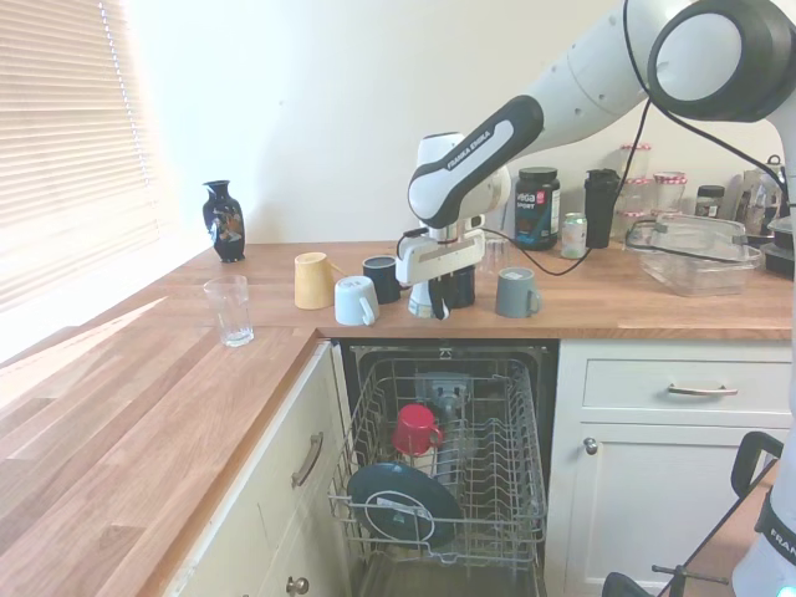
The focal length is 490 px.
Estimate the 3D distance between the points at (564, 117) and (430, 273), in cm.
38.4
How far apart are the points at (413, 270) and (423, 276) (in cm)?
2.9
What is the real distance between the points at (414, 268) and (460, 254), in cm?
11.4
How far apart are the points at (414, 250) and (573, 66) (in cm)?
39.4
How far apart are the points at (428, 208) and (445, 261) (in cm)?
20.7
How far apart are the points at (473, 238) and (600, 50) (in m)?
0.447
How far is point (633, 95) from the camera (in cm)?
56.6
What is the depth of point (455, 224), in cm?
88.3
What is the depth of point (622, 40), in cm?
53.1
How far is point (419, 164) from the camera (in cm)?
85.4
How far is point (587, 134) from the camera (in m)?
0.637
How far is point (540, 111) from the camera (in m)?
0.611
